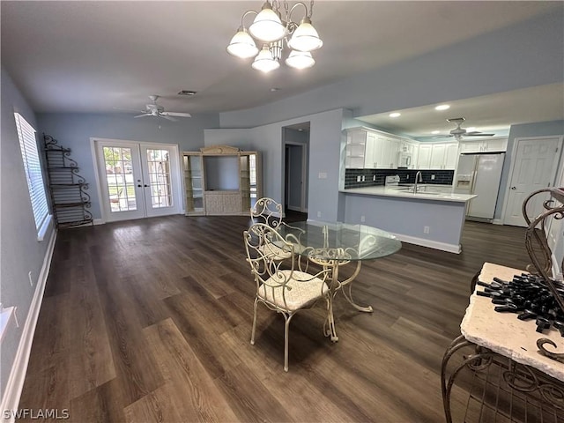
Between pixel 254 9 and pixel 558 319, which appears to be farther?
pixel 254 9

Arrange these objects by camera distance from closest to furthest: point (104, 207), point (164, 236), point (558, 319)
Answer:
point (558, 319), point (164, 236), point (104, 207)

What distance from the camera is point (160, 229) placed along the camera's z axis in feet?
16.3

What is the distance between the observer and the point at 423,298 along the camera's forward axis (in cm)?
235

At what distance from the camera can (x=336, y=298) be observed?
2.38 metres

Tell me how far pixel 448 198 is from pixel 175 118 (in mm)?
6341

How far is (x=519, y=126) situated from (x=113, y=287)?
26.0 ft

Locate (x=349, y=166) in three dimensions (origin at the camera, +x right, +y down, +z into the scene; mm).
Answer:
(1297, -873, 4449)

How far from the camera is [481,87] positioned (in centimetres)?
288

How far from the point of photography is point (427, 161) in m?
6.89

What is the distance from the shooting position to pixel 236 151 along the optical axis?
20.2ft

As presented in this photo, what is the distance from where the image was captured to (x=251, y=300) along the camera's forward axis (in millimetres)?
2318

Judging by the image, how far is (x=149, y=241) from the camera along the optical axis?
164 inches

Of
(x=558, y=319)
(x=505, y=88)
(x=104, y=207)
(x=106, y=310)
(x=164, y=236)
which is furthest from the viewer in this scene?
(x=104, y=207)

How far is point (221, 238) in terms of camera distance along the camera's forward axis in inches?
171

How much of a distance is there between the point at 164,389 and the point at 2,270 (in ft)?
4.43

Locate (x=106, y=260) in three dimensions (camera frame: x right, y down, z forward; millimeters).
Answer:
(-2505, 697, 3295)

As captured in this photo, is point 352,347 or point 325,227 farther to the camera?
point 325,227

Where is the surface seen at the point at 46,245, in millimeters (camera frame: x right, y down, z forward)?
(-3474, 500, 3408)

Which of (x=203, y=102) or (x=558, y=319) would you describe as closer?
(x=558, y=319)

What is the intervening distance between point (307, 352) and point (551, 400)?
3.94 ft

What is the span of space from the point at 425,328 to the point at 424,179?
6.52 meters

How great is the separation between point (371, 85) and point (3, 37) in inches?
178
